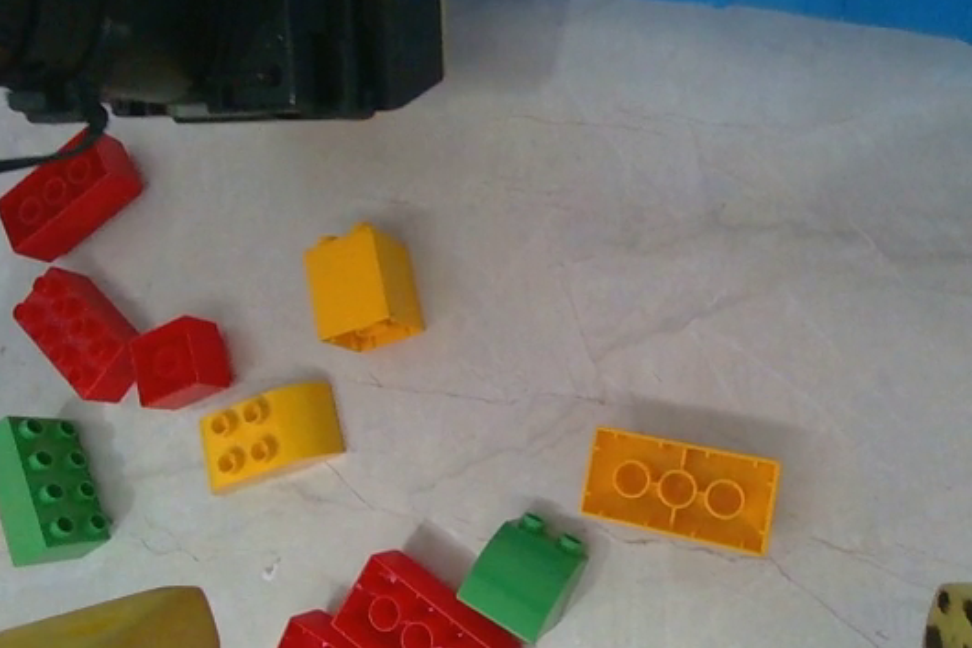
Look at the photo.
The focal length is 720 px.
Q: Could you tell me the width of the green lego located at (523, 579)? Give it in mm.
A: 34 millimeters
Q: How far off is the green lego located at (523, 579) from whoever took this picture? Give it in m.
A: 0.248 meters
